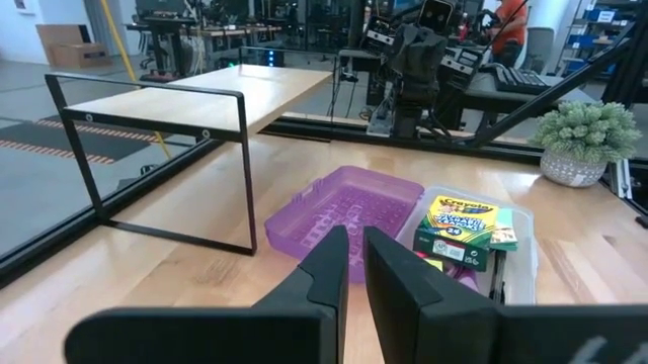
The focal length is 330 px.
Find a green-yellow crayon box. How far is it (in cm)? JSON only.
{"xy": [456, 228], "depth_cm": 34.2}
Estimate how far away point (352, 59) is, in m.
1.137
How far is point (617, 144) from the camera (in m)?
0.504
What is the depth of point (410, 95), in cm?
64.9
